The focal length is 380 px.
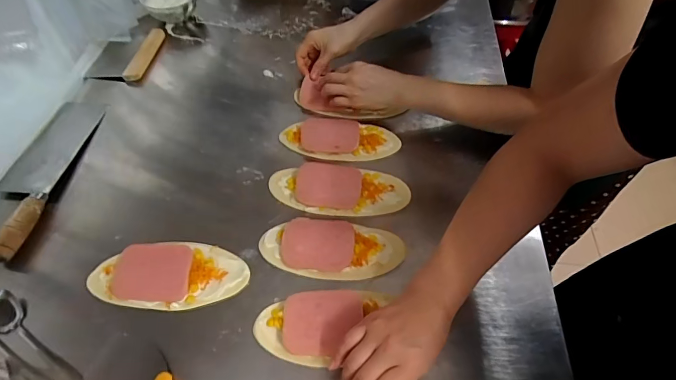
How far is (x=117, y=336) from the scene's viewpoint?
1.505 feet

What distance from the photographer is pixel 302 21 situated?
2.748 feet

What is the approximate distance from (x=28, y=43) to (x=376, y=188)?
56.8 cm

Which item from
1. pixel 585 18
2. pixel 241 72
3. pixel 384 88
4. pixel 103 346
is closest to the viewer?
pixel 585 18

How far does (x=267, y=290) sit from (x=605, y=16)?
0.499m

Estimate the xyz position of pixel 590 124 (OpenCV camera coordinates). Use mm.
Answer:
(214, -55, 321)

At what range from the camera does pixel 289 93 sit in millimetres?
736

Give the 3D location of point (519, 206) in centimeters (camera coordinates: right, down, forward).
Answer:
(18.1, 1.7, 37.8)

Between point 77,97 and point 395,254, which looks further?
point 77,97

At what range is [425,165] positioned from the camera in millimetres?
621

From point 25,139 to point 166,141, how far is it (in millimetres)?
294

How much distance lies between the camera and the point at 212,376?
439 mm

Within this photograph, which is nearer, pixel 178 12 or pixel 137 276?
pixel 137 276

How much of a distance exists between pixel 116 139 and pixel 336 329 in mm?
657

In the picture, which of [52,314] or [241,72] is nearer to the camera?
[52,314]

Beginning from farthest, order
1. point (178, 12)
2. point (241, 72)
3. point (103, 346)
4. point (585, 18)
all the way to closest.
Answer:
point (178, 12) → point (241, 72) → point (103, 346) → point (585, 18)

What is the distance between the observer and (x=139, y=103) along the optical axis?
2.715ft

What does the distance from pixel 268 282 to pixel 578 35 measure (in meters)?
0.472

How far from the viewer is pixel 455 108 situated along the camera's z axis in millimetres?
553

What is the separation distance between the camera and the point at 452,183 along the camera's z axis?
0.604 metres

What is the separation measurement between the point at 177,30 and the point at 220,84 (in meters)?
0.241

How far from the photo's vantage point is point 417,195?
60.2 cm

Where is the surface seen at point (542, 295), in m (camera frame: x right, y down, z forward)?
(0.265, 0.136, 0.491)
